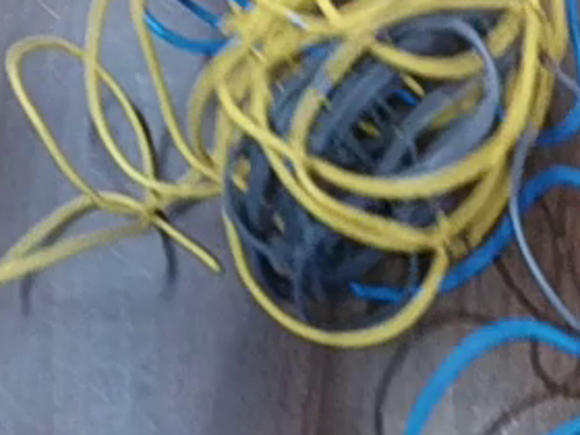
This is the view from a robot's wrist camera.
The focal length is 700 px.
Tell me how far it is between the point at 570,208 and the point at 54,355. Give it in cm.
12.4 cm

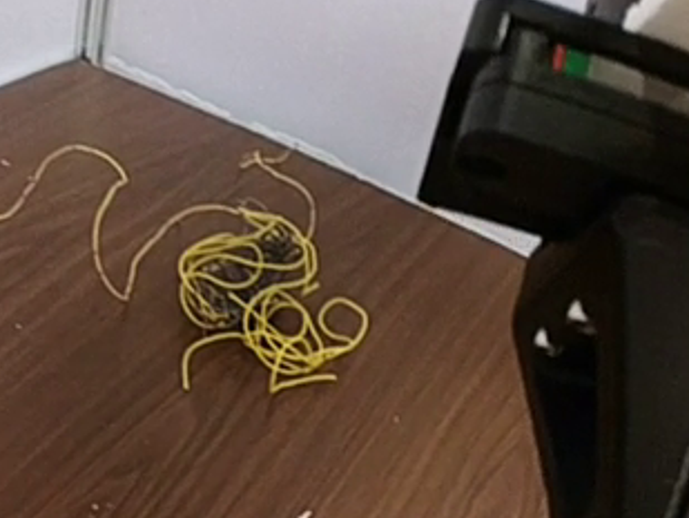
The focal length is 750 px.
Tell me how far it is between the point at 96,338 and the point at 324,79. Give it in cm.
38.7 cm

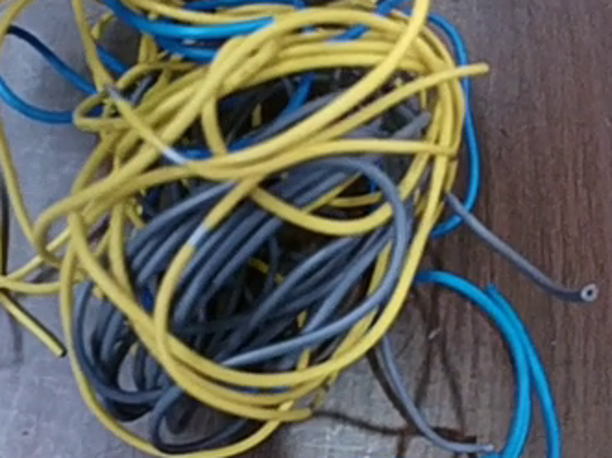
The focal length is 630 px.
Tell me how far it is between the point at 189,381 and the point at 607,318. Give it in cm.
9.7 cm

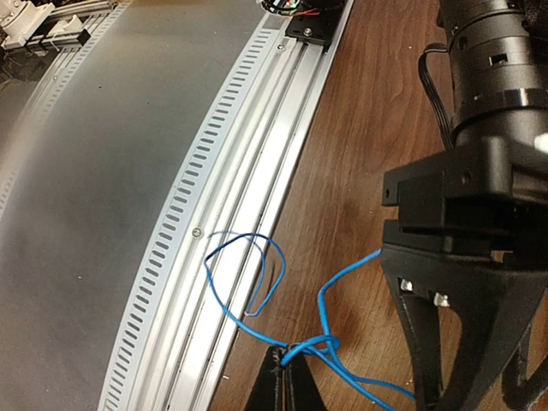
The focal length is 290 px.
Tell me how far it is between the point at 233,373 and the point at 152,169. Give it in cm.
25.0 cm

